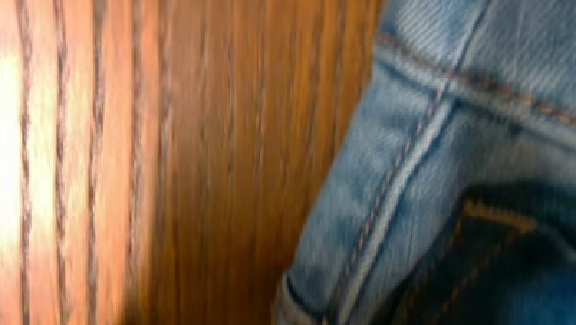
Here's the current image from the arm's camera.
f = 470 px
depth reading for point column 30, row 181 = 3.4 in
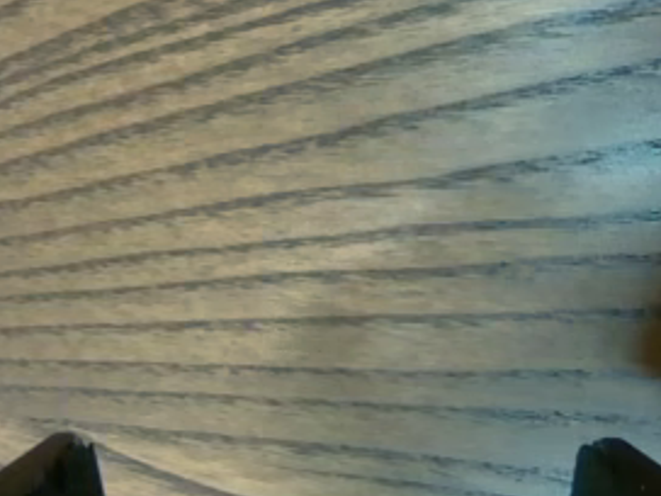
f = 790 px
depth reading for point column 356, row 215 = 5.2 in
